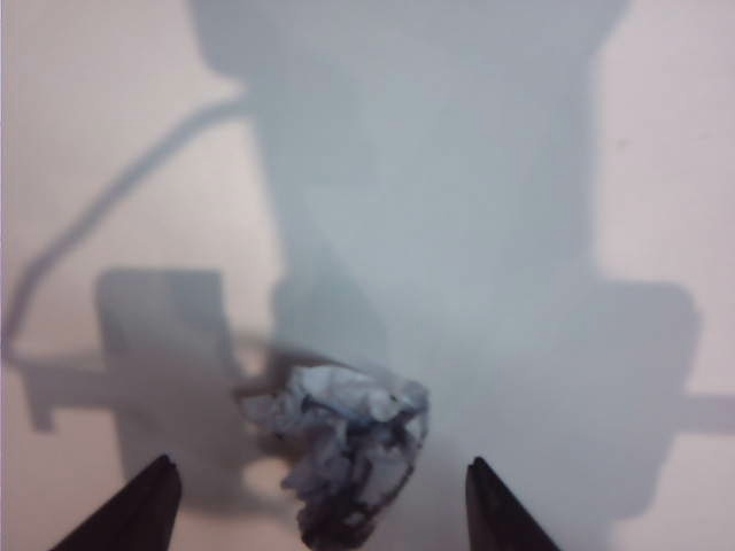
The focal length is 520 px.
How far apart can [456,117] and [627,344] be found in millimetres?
64

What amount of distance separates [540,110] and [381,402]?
0.071 m

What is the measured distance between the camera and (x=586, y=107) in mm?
104

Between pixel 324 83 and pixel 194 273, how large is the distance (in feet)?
0.169

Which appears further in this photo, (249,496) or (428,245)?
(249,496)

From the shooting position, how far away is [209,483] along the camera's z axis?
139 millimetres

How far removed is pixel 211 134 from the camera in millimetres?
110

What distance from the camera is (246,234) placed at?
0.116 metres

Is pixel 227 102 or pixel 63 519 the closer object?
pixel 227 102

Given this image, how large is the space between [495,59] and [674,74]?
35mm

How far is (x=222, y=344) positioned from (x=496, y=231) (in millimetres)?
69

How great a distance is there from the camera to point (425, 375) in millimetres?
125

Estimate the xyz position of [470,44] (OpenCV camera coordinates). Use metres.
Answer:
(0.019, -0.044, 0.102)

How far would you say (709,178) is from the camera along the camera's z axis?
0.351 feet

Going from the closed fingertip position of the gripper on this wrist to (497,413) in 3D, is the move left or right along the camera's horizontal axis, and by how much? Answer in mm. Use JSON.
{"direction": "right", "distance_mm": 39}

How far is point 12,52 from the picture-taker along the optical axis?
0.106m

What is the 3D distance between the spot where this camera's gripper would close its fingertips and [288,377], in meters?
0.036

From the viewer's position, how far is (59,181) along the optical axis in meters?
0.115

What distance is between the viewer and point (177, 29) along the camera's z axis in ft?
0.339

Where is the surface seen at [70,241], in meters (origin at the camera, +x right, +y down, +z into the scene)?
(-0.069, -0.007, 0.119)

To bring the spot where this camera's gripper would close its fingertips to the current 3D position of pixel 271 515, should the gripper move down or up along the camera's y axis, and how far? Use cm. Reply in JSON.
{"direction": "down", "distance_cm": 2.8}

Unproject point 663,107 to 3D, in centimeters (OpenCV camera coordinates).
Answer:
(5.7, -3.3, 10.3)

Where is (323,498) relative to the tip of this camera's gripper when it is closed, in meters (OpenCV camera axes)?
(-0.003, 0.014, 0.024)

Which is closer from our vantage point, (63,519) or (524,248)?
(524,248)
